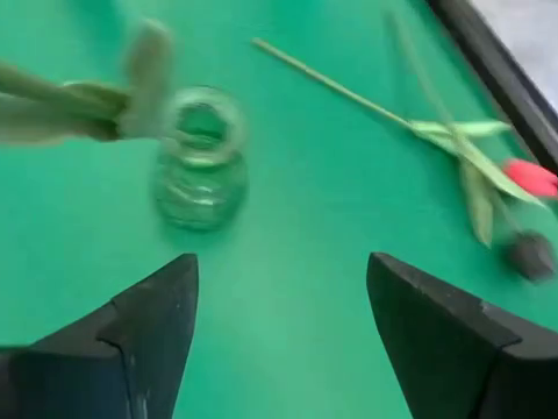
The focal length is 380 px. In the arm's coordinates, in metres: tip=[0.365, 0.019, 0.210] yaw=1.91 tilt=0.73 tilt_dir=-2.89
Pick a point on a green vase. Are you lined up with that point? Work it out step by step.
Green vase: at (201, 168)
Spot straight below the gripper: (240, 324)
Error right in the image ≈ -0.032 m
Error up in the image ≈ 0.087 m
Image right, in the arm's axes = (cos(yaw), sin(yaw)) = (cos(1.91), sin(1.91)) = (-0.333, 0.943)
Image up, in the arm's axes = (-sin(yaw), cos(yaw)) = (-0.943, -0.333)
Move = error right × image right + error up × image up = -0.032 × (-0.333, 0.943) + 0.087 × (-0.943, -0.333) = (-0.071, -0.059) m
Goal = tip + move = (0.365, 0.019) + (-0.071, -0.059) = (0.294, -0.040) m
Length of the move = √((-0.071)² + (-0.059)²) = 0.092 m
Lined up (within 0.02 m)? 0.092 ≥ 0.02, so no
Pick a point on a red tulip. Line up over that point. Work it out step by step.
Red tulip: at (527, 174)
Spot straight below the gripper: (240, 324)
Error right in the image ≈ 0.272 m
Error up in the image ≈ 0.137 m
Image right, in the arm's axes = (cos(yaw), sin(yaw)) = (cos(1.91), sin(1.91)) = (-0.333, 0.943)
Image up, in the arm's axes = (-sin(yaw), cos(yaw)) = (-0.943, -0.333)
Move = error right × image right + error up × image up = 0.272 × (-0.333, 0.943) + 0.137 × (-0.943, -0.333) = (-0.220, 0.211) m
Goal = tip + move = (0.365, 0.019) + (-0.220, 0.211) = (0.145, 0.230) m
Length of the move = √((-0.220)² + 0.211²) = 0.305 m
Lined up before moving (within 0.02 m)? 0.305 ≥ 0.02, so no
